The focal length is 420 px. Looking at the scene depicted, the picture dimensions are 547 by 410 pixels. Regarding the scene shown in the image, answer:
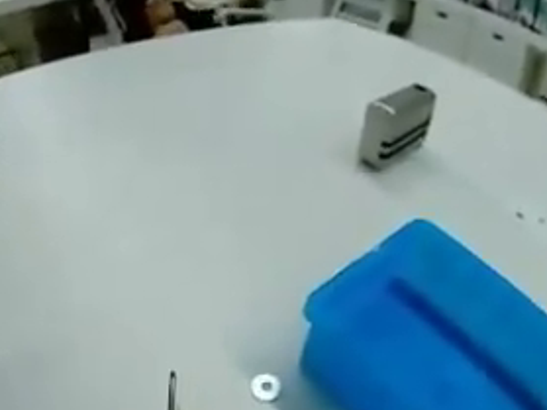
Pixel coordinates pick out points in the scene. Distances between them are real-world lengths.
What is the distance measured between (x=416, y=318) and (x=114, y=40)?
7.344 feet

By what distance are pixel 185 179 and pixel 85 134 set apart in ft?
0.461

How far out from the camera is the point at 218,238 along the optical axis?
299mm

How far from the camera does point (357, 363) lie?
0.596ft

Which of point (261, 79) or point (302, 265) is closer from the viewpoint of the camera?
point (302, 265)

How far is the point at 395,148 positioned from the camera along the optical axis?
15.84 inches

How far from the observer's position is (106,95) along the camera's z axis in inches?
19.34

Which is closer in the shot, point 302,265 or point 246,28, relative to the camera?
point 302,265

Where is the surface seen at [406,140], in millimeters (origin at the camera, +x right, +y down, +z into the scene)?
(141, -67, 416)

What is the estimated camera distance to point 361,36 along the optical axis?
2.985ft

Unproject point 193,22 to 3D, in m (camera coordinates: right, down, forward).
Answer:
(-0.363, -0.923, 1.924)

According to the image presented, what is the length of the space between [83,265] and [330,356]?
0.173 metres

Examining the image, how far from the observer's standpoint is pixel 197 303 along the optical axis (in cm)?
24.9

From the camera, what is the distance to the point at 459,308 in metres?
0.251

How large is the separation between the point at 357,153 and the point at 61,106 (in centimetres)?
35.5

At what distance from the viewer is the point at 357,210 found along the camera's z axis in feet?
1.147

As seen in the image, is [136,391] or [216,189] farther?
[216,189]

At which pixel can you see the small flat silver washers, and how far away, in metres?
(263, 389), 0.208 metres
